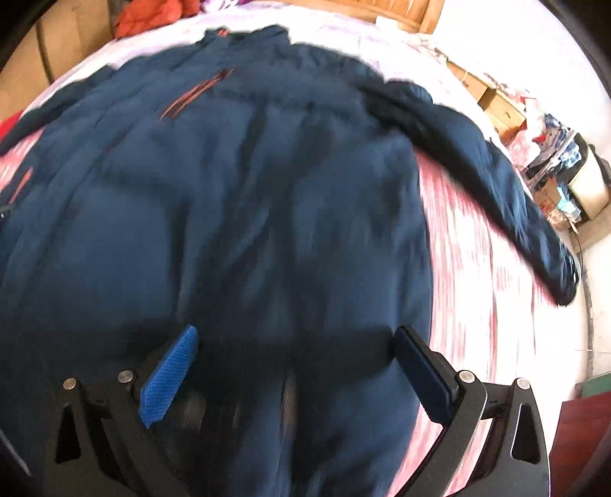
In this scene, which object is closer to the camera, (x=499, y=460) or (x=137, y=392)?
(x=499, y=460)

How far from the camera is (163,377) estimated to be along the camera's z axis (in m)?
0.070

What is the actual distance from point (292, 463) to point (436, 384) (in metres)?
0.083

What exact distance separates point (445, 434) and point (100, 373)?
144mm

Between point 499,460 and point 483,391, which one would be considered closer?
point 499,460

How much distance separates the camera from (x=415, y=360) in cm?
8.5

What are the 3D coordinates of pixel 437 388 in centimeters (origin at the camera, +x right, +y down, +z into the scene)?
(3.8, 3.5, 6.7)

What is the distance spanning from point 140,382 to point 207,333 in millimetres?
65

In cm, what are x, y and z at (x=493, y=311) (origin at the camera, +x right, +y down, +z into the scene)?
(15.6, 3.6, 18.4)

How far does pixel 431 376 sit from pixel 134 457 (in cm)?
8.2

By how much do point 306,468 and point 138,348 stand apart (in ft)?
0.337

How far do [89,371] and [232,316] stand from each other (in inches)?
3.39

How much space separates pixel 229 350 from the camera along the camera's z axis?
0.124 metres

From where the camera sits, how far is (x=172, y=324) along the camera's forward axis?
0.127 m

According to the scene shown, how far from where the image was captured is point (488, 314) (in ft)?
0.593

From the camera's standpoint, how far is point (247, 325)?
0.430 ft

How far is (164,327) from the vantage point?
0.412ft

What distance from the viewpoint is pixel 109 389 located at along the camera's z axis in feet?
0.184

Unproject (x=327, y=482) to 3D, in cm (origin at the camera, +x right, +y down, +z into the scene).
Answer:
(1.0, 10.2, 9.9)

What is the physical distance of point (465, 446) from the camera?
0.042 meters
